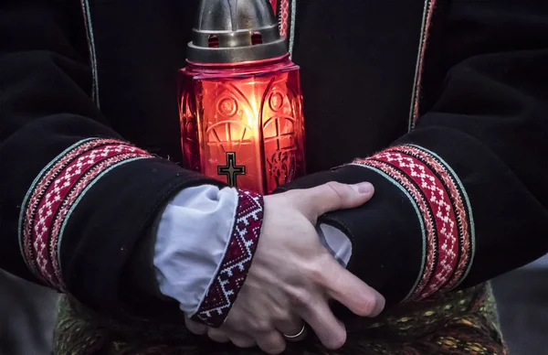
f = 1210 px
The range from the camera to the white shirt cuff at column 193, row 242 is 0.937 metres.
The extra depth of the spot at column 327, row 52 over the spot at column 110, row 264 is 0.151 metres.
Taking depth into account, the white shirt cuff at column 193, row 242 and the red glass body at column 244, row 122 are 0.123 metres apart.
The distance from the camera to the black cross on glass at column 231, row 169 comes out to 1.016 metres.
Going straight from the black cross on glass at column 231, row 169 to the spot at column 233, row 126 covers 0.037 metres.
